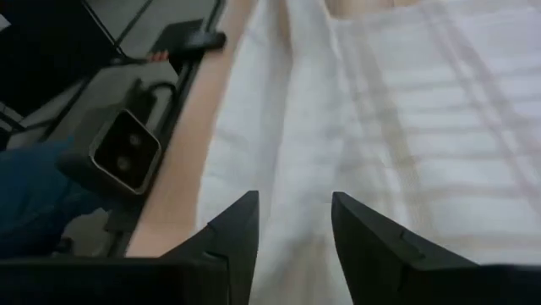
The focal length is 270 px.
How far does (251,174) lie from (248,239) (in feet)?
0.31

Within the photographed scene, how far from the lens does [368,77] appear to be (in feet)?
0.66

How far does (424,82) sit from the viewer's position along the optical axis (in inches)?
7.31

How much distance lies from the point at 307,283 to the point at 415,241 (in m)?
0.08

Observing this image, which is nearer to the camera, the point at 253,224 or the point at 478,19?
the point at 253,224

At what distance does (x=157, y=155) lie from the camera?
0.626 ft

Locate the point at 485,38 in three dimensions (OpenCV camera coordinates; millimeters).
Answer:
(154, -83, 195)

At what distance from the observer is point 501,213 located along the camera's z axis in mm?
129

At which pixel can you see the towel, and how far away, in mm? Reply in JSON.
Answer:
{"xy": [406, 110], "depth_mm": 176}

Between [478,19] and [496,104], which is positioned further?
[478,19]

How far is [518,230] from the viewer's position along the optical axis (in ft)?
0.40

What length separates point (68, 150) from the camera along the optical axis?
0.15 metres

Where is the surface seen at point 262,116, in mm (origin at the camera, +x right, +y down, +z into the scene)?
(-7, -27, 194)

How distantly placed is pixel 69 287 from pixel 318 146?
0.15 meters

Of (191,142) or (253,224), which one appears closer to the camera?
(253,224)

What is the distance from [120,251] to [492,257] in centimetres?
19.6

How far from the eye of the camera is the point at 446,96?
0.17 m

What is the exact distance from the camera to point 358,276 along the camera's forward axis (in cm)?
8.0
